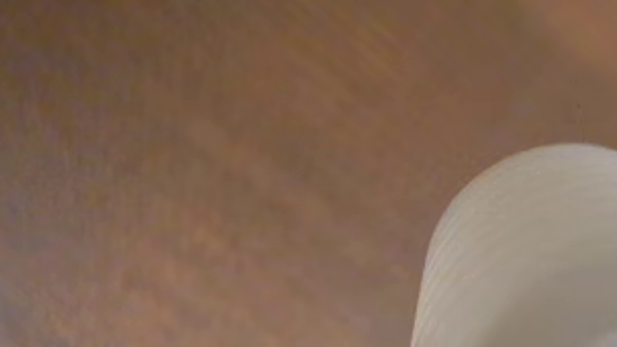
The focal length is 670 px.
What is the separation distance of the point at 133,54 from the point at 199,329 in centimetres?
11.2

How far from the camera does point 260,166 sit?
0.888ft

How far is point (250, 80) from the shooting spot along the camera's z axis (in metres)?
0.267

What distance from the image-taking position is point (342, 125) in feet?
0.882

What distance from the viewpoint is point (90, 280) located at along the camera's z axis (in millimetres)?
276

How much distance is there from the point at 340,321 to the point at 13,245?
0.428 feet

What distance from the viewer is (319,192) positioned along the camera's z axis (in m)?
0.272

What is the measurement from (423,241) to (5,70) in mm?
173

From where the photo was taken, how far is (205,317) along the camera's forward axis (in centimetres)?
27.8

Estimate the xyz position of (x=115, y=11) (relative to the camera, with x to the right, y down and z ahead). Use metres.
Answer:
(-0.071, -0.061, 0.265)

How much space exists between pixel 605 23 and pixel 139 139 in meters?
0.194

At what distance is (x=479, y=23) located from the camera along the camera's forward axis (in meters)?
0.264

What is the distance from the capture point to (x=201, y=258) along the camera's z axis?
275mm

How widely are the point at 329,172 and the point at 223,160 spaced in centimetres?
4.2

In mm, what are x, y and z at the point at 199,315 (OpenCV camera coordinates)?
(-43, 58, 278)

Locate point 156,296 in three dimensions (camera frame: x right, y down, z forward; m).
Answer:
(-0.060, 0.050, 0.277)

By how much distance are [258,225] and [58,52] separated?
0.325 ft

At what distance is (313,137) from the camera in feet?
0.884
